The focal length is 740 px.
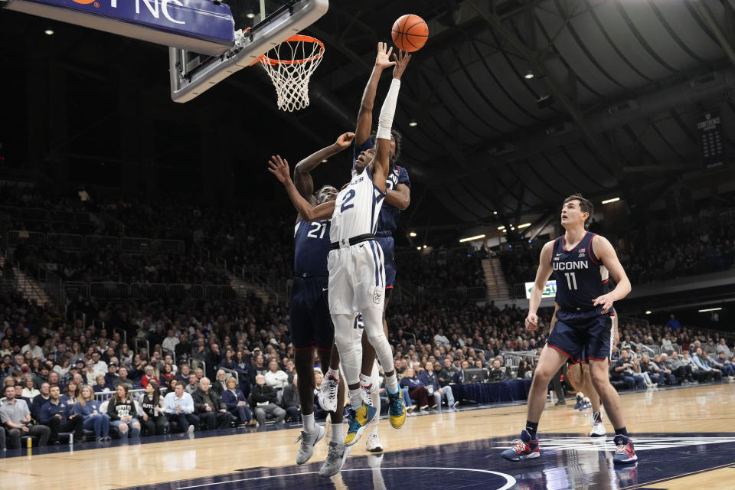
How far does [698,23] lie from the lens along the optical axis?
25.5 meters

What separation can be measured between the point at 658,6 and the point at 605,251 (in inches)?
874

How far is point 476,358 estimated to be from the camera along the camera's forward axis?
21219 mm

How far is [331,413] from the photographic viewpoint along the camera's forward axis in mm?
6117

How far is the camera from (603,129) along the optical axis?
29.9 metres

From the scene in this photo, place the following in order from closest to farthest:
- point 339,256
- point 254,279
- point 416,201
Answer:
1. point 339,256
2. point 254,279
3. point 416,201

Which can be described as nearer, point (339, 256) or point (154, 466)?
point (339, 256)

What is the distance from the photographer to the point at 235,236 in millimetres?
31859

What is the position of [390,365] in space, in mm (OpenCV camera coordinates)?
(176, 942, 5777)

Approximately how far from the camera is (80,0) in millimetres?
6926

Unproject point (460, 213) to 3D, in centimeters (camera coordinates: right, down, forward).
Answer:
(512, -171, 4075)

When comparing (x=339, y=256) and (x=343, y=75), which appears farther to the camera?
(x=343, y=75)

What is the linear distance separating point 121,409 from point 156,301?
33.0ft

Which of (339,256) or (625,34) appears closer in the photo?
(339,256)

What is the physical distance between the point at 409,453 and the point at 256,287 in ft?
72.8

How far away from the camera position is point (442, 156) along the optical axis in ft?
117

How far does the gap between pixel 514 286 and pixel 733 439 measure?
28.7 metres

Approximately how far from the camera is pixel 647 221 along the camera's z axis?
119 feet

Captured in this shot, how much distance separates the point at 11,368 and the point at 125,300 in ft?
25.6

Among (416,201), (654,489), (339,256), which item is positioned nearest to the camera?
(654,489)

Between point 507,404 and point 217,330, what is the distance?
849 cm

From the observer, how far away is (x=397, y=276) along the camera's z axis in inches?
1361

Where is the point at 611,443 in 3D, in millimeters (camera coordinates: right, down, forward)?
(2313, 1884, 7016)
